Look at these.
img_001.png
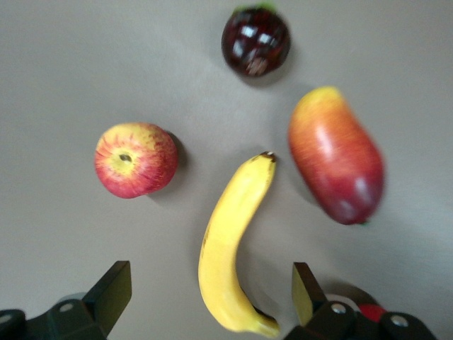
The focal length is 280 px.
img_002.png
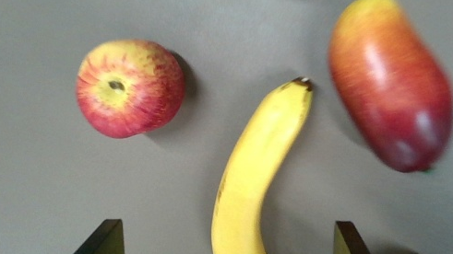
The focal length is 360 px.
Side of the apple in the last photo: left.
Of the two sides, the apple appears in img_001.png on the left.
